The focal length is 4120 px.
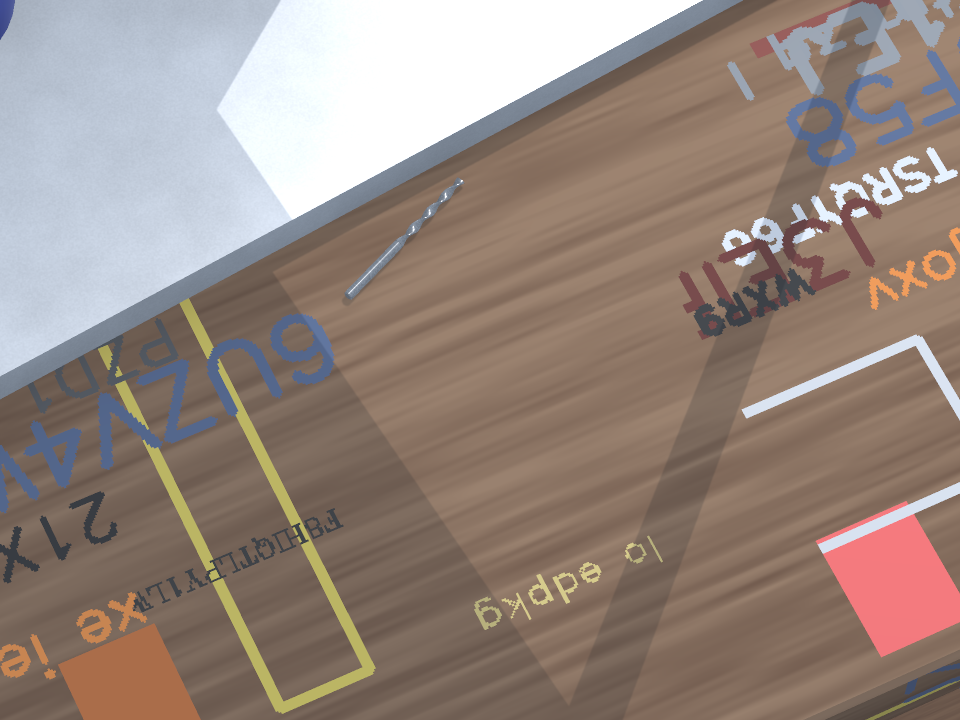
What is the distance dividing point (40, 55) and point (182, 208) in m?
0.070

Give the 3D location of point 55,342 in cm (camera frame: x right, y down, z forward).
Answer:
(-12.6, -0.5, 122.4)

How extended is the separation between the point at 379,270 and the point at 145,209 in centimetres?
7.3

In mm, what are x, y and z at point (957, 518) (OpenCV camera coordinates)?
(141, 47, 1218)

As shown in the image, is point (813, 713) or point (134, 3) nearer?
point (813, 713)

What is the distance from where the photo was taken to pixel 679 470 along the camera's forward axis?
1224 millimetres

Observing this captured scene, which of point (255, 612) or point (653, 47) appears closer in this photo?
point (255, 612)

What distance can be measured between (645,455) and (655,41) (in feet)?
0.464

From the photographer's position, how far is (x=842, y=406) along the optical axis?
1234 mm

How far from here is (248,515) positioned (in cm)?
121.4

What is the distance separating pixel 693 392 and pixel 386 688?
0.435ft

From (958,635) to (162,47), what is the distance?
0.997 feet

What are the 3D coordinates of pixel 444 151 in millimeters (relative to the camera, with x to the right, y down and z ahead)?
(-11, -64, 1265)

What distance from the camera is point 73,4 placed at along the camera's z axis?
1.277 metres

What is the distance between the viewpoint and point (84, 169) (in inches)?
49.22

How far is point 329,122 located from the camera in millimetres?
1259

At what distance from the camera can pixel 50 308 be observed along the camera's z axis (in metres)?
1.229

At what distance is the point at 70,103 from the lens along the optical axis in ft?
4.136

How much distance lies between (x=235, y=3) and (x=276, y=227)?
0.080m

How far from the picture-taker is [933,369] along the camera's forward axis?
1240 mm
